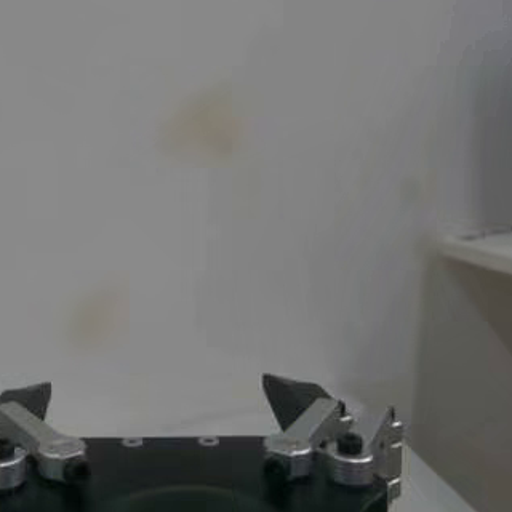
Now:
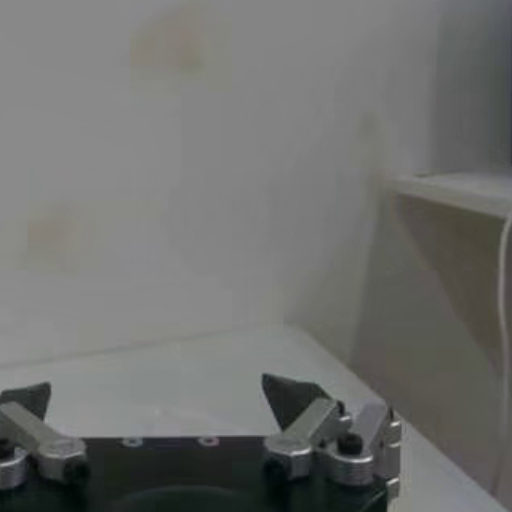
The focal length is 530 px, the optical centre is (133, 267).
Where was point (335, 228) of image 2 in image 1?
[382, 294]
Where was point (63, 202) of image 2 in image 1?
[105, 286]
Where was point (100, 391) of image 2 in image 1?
hidden
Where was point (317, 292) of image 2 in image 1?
[369, 360]
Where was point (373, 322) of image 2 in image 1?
[431, 388]
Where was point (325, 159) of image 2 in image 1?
[367, 226]
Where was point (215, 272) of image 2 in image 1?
[261, 346]
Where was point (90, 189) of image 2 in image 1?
[131, 272]
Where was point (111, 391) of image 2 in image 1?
hidden
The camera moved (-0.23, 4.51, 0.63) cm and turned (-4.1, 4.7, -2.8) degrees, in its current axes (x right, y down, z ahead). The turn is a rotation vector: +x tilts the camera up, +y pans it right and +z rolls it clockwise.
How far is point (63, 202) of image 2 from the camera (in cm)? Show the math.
In image 1: (105, 286)
Lens distortion: small
Without the rotation = (105, 286) rotated by (4.1, -4.7, 2.8) degrees = (61, 246)
Parallax in y = 246 - 202 = 44 px
Pixels from centre = 246 - 267 = -21 px
Depth = (focal length * move down - pixels from centre * move ahead) / parallax = (530 * 4.51 - (-21) * 0.63) / 44 = (2390.3 - (-13.23)) / 44 = 2403.53 / 44 = 54.6 cm
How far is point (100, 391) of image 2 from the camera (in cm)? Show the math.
In image 1: hidden, so can't triangulate
Depth ~ 51.5 cm
